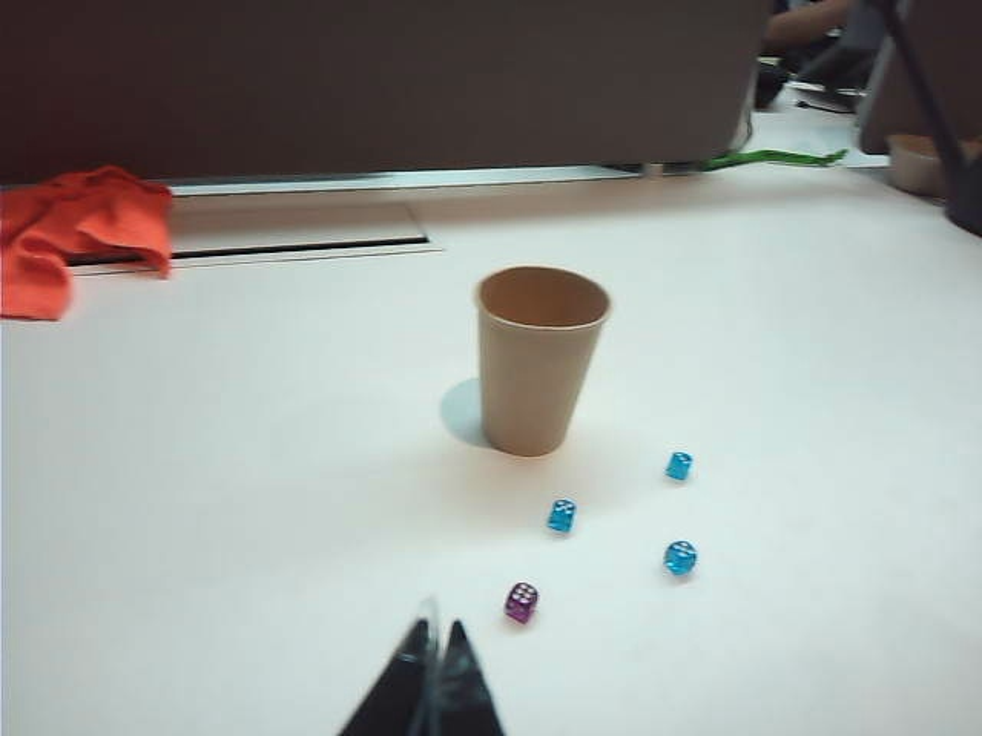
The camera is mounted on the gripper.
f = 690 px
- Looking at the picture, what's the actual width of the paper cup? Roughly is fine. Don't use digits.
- sixty-one millimetres
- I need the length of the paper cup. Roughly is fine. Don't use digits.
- one hundred ten millimetres
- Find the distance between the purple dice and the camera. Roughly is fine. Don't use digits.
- three hundred nine millimetres
